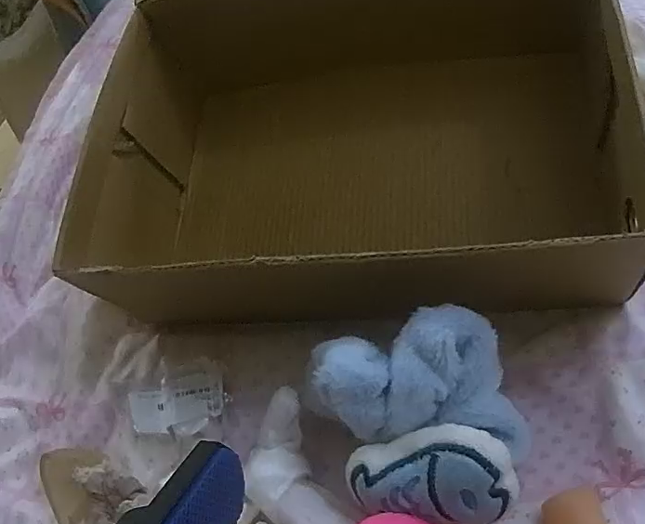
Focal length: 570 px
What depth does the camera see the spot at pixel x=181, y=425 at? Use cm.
27.8cm.
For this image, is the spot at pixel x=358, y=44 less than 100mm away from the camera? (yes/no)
No.
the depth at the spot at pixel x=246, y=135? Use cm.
39.3cm.
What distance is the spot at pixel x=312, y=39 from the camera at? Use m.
0.356m.
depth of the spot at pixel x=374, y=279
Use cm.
24.0cm.
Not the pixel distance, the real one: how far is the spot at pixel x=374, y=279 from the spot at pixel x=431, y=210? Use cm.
9.7cm.
